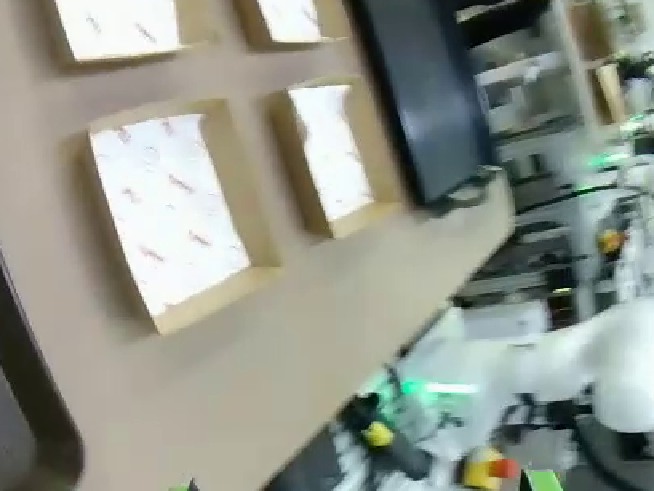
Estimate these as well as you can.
Input: camera to the surface at (595, 322) distance pls
Output: Approximately 82 cm
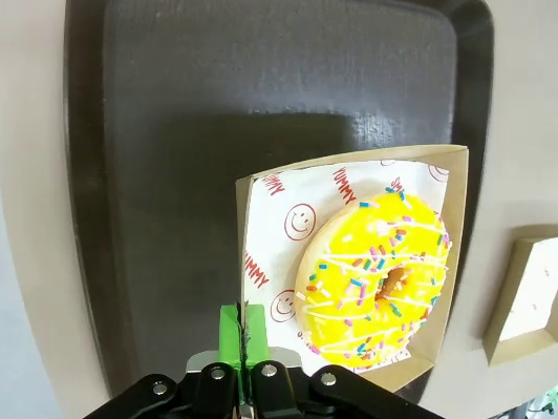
Input: camera to the surface at (415, 175) distance pls
Output: Approximately 19 cm
